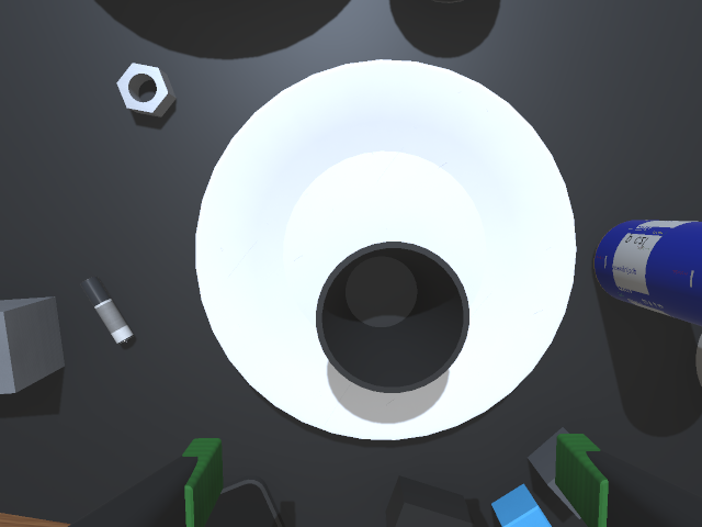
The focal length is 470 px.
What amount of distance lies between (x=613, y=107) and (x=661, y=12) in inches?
2.48

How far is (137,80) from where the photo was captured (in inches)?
11.10

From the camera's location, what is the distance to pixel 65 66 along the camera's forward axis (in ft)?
0.94

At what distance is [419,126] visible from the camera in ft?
0.93

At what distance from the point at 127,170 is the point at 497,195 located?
229mm

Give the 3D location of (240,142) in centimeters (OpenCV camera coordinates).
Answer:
(-6.2, -6.9, 27.0)

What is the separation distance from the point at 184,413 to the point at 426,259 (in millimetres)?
195

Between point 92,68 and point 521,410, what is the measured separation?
34.7 cm

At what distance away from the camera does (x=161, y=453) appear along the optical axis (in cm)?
31.4

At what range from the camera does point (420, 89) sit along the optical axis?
0.27m

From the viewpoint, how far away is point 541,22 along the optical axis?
0.939ft

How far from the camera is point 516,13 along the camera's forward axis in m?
0.29

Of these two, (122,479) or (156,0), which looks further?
(122,479)

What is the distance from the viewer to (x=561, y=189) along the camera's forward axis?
0.897 feet

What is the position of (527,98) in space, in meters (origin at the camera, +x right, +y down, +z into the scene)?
(0.110, -0.103, 0.291)
